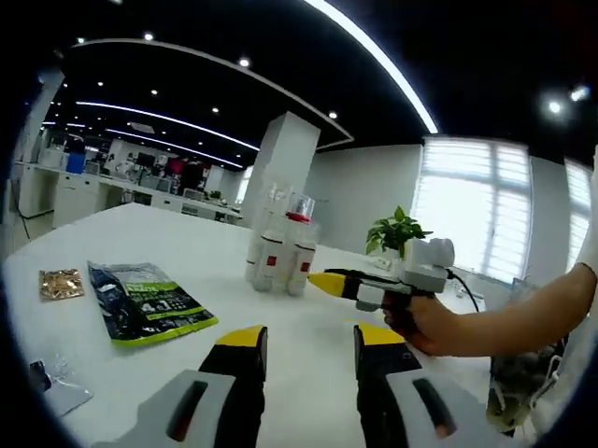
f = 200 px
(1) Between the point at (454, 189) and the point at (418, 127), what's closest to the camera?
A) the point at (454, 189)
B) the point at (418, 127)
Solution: A
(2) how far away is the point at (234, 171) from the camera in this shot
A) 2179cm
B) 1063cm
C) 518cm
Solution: C
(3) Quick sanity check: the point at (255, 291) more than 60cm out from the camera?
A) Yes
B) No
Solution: B
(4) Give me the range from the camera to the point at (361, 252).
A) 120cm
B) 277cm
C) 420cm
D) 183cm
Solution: B
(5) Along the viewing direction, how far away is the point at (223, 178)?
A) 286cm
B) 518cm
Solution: B
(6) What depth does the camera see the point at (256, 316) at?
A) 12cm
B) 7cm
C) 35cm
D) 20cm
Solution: D
